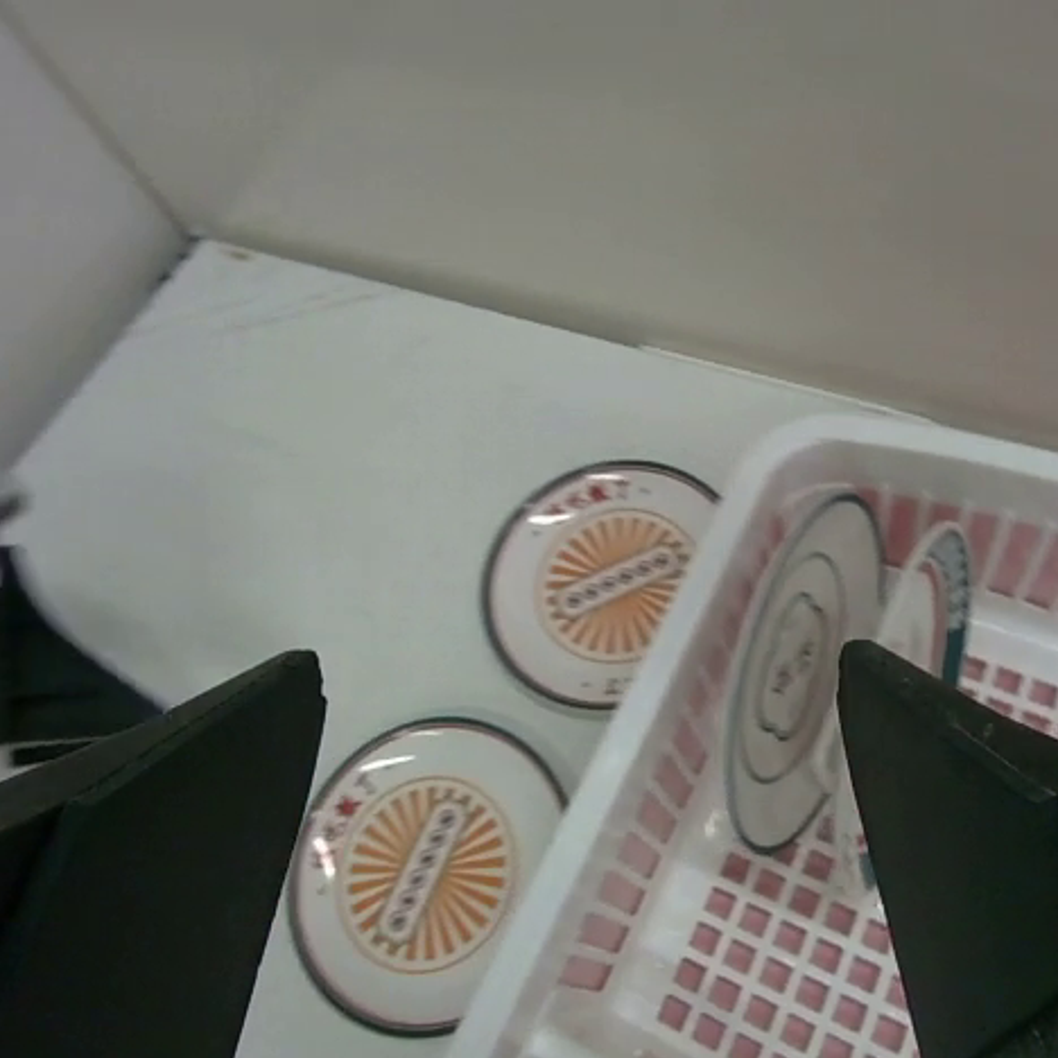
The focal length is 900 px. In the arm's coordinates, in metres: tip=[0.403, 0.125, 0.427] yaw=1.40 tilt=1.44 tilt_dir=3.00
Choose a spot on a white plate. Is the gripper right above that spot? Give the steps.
White plate: pixel (428, 835)
Going straight down, the gripper lands at: (736, 966)
Gap right in the image ≈ -0.181 m
Gap up in the image ≈ 0.079 m
Image right, in the arm's axes = (cos(yaw), sin(yaw)) = (cos(1.40), sin(1.40)) = (0.170, 0.985)
Image up, in the arm's axes = (-sin(yaw), cos(yaw)) = (-0.985, 0.170)
Move = gap right * image right + gap up * image up = -0.181 * (0.170, 0.985) + 0.079 * (-0.985, 0.170) = (-0.109, -0.165) m
Target = tip + move = (0.403, 0.125) + (-0.109, -0.165) = (0.294, -0.040) m
Length of the move = sqrt((-0.109)^2 + (-0.165)^2) = 0.198 m
Lined up (within 0.02 m)? 0.198 >= 0.02, so no
